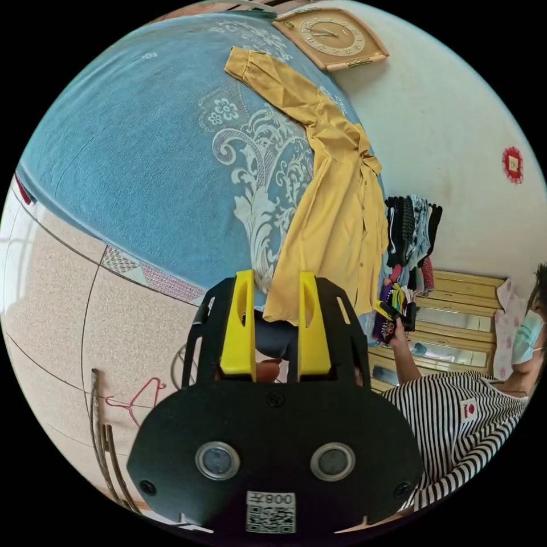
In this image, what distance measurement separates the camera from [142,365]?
0.55 meters

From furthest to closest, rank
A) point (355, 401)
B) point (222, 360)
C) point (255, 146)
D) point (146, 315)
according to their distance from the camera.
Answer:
point (146, 315)
point (255, 146)
point (222, 360)
point (355, 401)

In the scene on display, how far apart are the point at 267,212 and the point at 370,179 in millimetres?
649

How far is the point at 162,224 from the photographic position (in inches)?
5.24

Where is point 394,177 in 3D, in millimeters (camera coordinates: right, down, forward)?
(830, -700, 799)

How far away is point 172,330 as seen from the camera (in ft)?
2.16

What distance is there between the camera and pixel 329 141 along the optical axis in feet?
1.03

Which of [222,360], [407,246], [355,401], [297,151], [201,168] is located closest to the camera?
[355,401]

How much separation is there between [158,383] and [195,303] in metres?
0.51

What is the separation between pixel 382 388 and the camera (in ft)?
4.49

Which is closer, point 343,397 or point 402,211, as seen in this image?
point 343,397

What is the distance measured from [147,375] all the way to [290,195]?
0.98 meters

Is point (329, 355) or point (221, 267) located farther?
point (221, 267)

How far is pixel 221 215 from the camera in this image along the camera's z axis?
0.17 metres

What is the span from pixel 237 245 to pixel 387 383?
222.9 cm

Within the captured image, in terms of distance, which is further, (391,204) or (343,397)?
(391,204)

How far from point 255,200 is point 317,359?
206 millimetres

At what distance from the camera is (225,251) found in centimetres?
18.7

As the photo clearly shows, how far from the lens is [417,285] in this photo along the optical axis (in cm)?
117.2

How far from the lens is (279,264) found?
0.25 m

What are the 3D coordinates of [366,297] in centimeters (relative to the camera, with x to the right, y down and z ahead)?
(40.2, 8.7, 63.5)

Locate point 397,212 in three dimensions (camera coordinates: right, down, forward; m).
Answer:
(0.847, -0.452, 0.856)

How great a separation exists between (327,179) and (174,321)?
2.696 feet
